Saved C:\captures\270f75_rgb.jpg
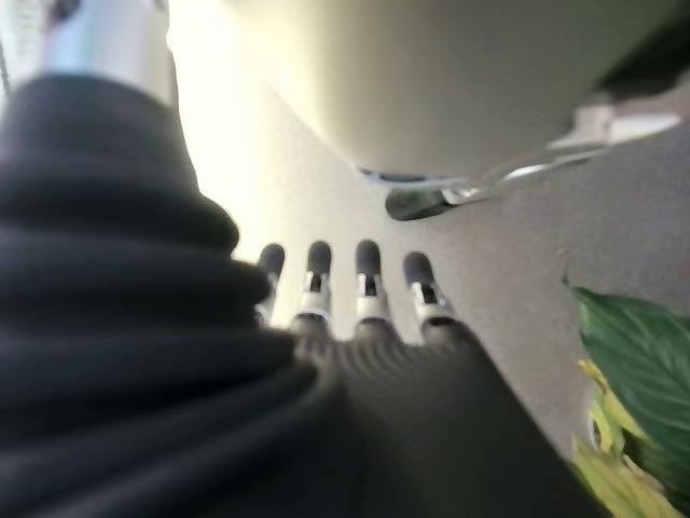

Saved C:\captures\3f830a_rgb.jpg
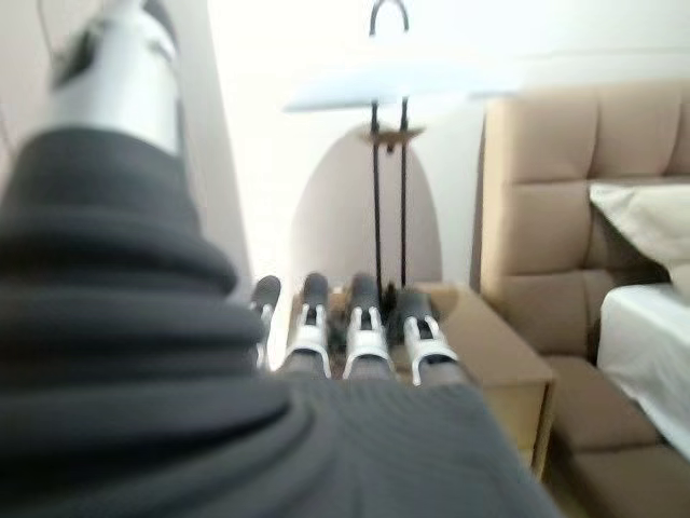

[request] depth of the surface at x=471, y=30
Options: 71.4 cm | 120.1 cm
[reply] 71.4 cm
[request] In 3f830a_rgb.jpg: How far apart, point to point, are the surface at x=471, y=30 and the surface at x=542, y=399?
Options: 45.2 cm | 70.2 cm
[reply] 70.2 cm
